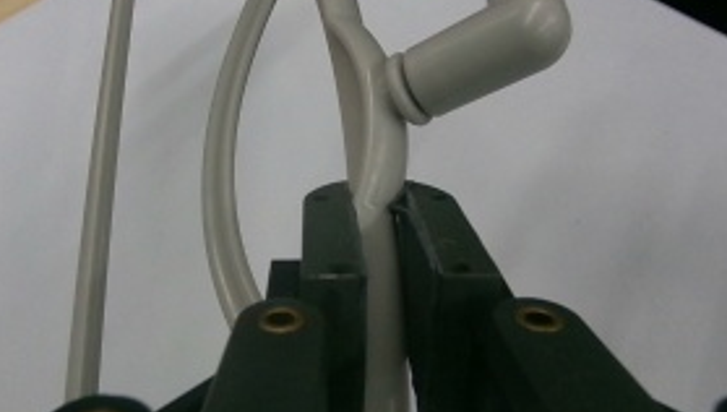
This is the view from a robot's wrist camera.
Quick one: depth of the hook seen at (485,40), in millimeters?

I'd say 84 millimeters.

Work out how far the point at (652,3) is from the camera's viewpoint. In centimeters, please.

Around 41.3 centimeters.

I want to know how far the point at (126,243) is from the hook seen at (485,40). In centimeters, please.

Estimated: 19.9 centimeters.

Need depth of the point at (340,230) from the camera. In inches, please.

The point at (340,230) sits about 3.3 inches away.

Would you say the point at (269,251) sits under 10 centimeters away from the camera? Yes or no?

no

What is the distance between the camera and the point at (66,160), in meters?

That's 0.250 meters.

